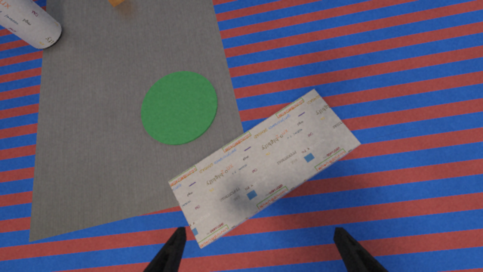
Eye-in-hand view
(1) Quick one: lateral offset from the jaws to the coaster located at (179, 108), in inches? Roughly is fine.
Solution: left 3
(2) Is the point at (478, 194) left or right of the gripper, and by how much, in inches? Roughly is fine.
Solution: right 9
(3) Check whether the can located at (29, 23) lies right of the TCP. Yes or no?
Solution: No
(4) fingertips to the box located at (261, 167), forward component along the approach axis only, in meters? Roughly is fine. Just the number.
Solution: 0.09
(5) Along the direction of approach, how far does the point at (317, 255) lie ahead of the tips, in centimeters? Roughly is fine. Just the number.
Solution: 7
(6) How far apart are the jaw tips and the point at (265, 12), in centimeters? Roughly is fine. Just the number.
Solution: 30
